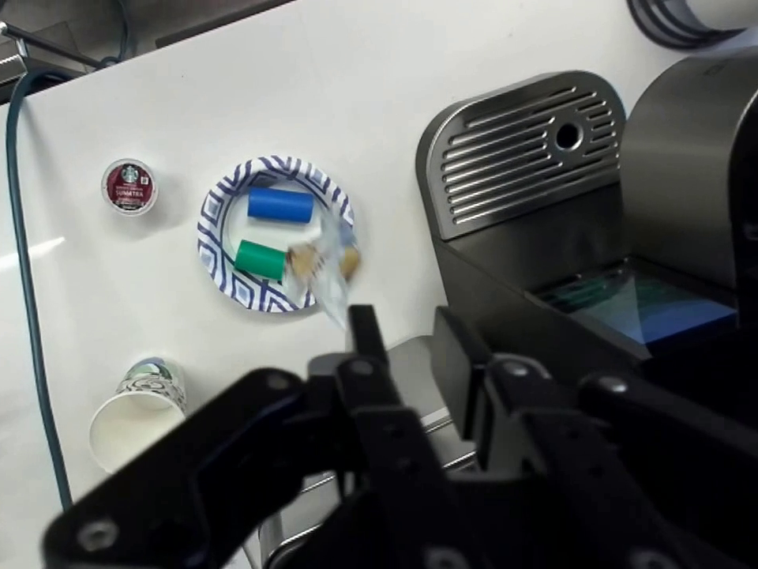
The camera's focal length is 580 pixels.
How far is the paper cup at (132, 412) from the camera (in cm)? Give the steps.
Physical span ~ 10.6 cm
Edges: (90, 445), (182, 375)
Span in the image = sqrt((182 - 90)**2 + (445 - 375)**2) = 116 px
Depth = focal length * physical span / span in the image = 580 * 10.6 / 116 = 53.0 cm
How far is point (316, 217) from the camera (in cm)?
57.6
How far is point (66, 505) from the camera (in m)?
0.480
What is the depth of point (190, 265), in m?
0.583
